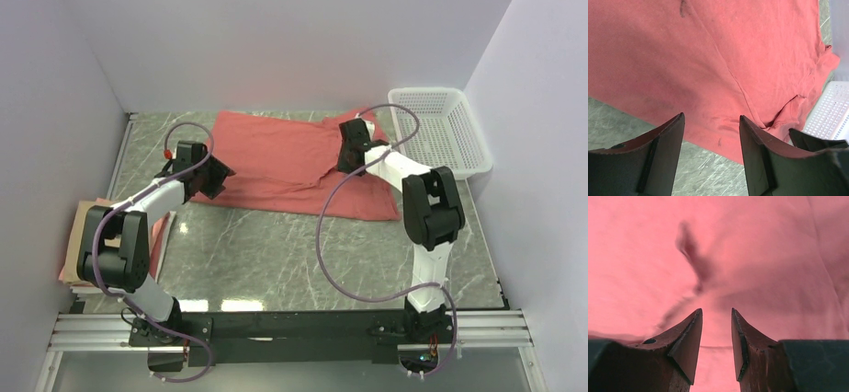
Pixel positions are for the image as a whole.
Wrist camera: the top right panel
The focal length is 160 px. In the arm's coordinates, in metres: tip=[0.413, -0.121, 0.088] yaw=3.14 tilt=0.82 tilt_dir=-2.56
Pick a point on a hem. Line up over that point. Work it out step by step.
Hem: at (710, 122)
Going straight down, the gripper lands at: (675, 93)
Gap right in the image ≈ 0.050 m
Gap up in the image ≈ -0.064 m
Image right, in the arm's axes = (cos(yaw), sin(yaw)) = (cos(3.14), sin(3.14)) = (-1.000, 0.002)
Image up, in the arm's axes = (-sin(yaw), cos(yaw)) = (-0.002, -1.000)
Move = gap right × image right + gap up × image up = 0.050 × (-1.000, 0.002) + (-0.064) × (-0.002, -1.000) = (-0.050, 0.064) m
Goal = tip + move = (0.413, -0.121) + (-0.050, 0.064) = (0.363, -0.057) m
Length of the move = √((-0.050)² + 0.064²) = 0.081 m
Already lined up (within 0.02 m)? 0.081 ≥ 0.02, so no
